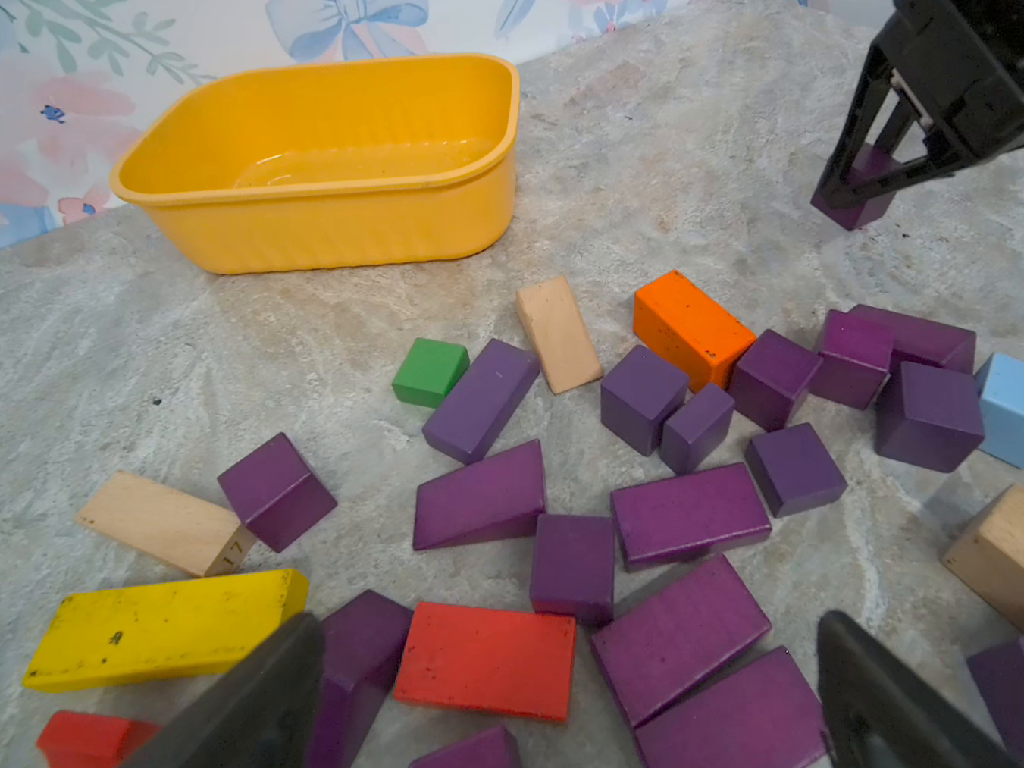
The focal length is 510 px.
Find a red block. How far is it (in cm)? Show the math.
Pixel: (485, 660)
Opposite edges: (404, 650), (572, 670)
Span in pixels = sqrt((572 - 404)**2 + (670 - 650)**2) = 169 px
Actual span ~ 5.9 cm
Depth = focal length * actual span / span in pixels = 510 * 5.9 / 169 = 17.8 cm
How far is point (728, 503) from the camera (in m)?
0.207
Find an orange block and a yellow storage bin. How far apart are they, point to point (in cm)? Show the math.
Orange block: pixel (693, 337), depth ~ 24.3 cm
Yellow storage bin: pixel (328, 219), depth ~ 29.6 cm
Offset across the image ~ 21.0 cm
Depth offset = 29.6 - 24.3 = 5.3 cm
Total distance = sqrt(offset across the image**2 + depth offset**2) = sqrt(21.0**2 + 5.3**2) = 21.7 cm
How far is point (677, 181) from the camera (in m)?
0.377
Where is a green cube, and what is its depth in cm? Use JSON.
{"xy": [430, 372], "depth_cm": 25.9}
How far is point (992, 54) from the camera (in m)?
0.178
